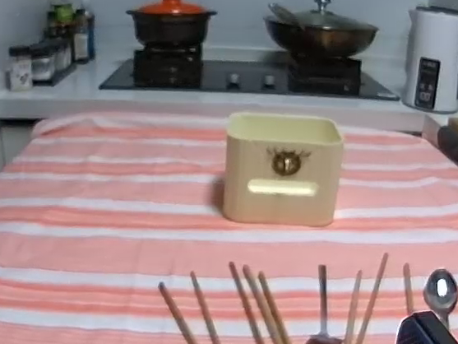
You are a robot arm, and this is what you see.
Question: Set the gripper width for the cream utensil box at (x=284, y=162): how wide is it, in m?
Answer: 0.16 m

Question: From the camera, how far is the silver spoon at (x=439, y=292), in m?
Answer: 0.52 m

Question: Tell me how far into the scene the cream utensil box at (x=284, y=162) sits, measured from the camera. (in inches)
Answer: 27 in

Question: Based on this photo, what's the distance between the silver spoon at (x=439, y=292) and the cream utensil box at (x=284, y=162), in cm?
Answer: 27 cm

